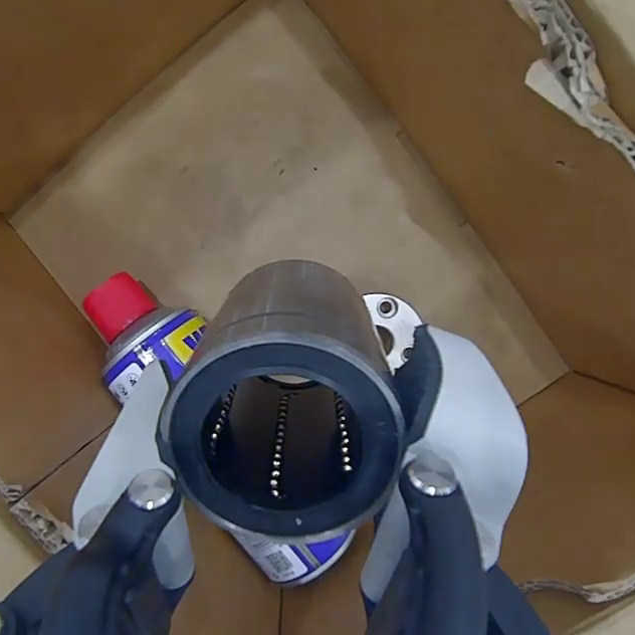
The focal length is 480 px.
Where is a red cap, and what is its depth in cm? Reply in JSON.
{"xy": [118, 302], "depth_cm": 25.7}
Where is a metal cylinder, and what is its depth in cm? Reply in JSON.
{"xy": [282, 428], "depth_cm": 13.0}
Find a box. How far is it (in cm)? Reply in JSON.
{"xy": [609, 144], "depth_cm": 13.7}
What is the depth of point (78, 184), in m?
0.29
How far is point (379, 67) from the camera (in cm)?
24.0
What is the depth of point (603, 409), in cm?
23.7
